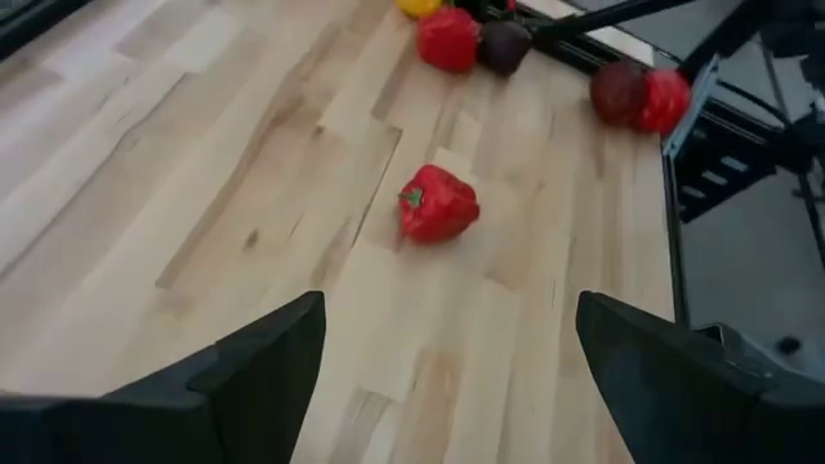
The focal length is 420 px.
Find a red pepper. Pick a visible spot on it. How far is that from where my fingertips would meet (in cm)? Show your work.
Where the fingertips would meet: at (454, 309), depth ≈ 11.0 cm
Red pepper: at (436, 199), depth ≈ 38.5 cm
Ahead = object depth - fingertip depth = 38.5 - 11.0 = 27.5 cm
Right of the fingertips ≈ 0.8 cm
Down from the fingertips ≈ -5.3 cm
Total distance = √(ahead² + right² + down²) = √(27.5² + 0.8² + (-5.3)²) = 28.0 cm
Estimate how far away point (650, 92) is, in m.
0.595
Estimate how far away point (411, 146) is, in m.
0.479
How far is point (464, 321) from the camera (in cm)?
39.2
